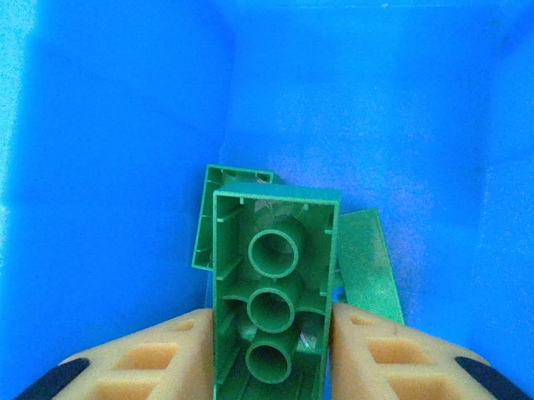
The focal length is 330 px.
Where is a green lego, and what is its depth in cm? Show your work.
Location: (275, 231)
Opposite edges: (214, 291), (331, 291)
Size in the image = 331 - 214 = 117 px
Physical size ≈ 3.1 cm
Depth = focal length * physical size / size in the image = 330 * 3.1 / 117 = 8.7 cm
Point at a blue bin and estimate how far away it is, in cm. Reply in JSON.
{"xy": [395, 103], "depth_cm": 15.5}
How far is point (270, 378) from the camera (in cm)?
8.8
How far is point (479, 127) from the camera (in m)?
0.146
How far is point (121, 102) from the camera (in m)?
0.095
